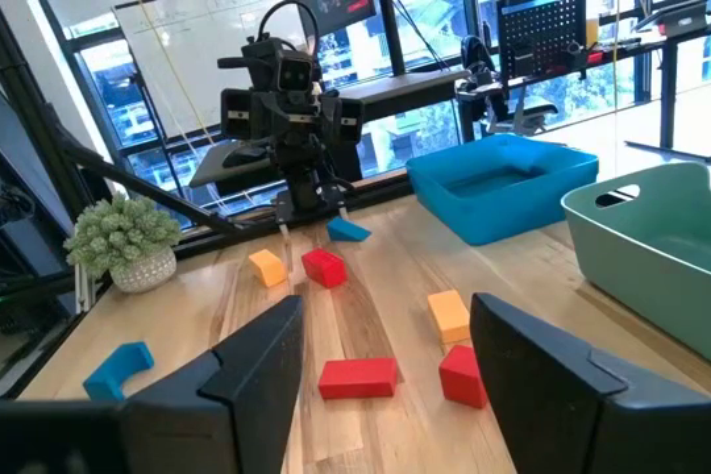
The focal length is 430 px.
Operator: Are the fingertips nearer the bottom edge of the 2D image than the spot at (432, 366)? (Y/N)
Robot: N
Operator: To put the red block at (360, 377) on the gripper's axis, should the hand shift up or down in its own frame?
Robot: down
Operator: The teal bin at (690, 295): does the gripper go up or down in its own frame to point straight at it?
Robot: down
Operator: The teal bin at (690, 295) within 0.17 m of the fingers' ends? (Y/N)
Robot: N
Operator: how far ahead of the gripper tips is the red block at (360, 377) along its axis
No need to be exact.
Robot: about 0.18 m
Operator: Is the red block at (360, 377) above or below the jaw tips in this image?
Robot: below
